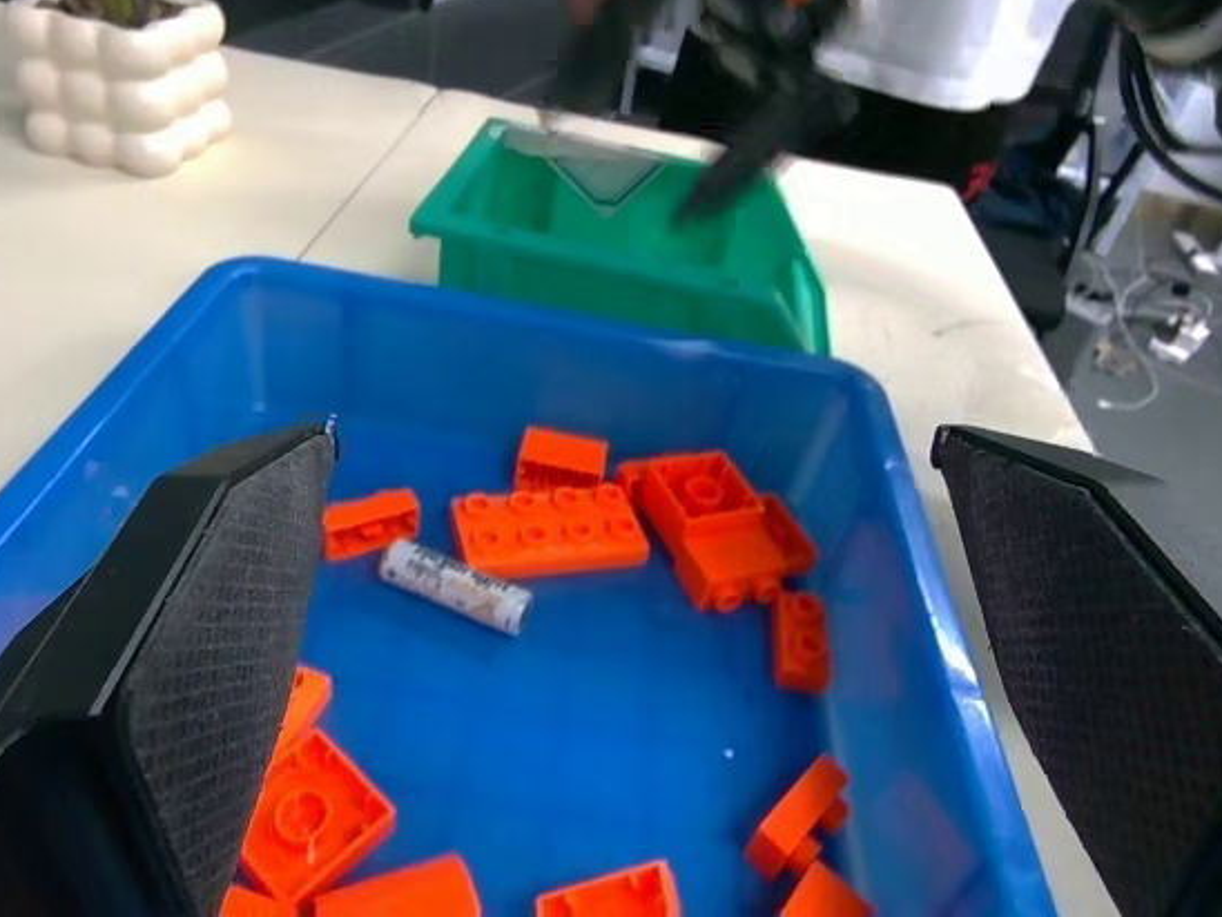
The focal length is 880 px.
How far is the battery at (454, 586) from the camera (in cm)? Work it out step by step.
True size ≈ 4.8 cm
Edge pixels: (380, 555), (524, 615)
Size in the image = √((524 − 380)² + (615 − 555)²) = 156 px
Distance from the camera = focal length × true size ÷ size in the image = 880 × 4.8 ÷ 156 = 27.1 cm
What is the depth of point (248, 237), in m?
0.472
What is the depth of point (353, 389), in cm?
32.7
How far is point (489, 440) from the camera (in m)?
0.331
